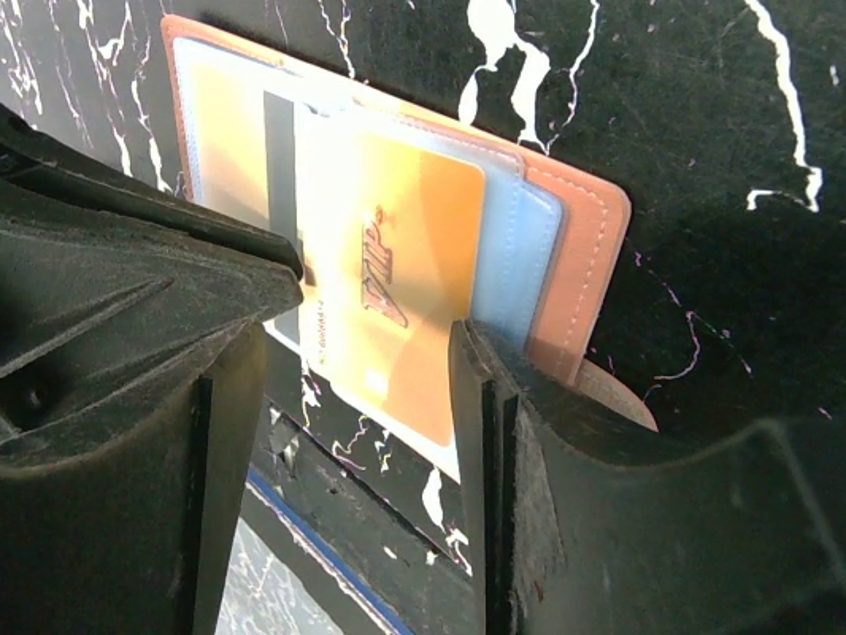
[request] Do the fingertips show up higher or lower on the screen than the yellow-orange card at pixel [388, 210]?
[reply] lower
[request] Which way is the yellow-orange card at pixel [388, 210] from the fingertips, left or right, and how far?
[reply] 8mm to the right
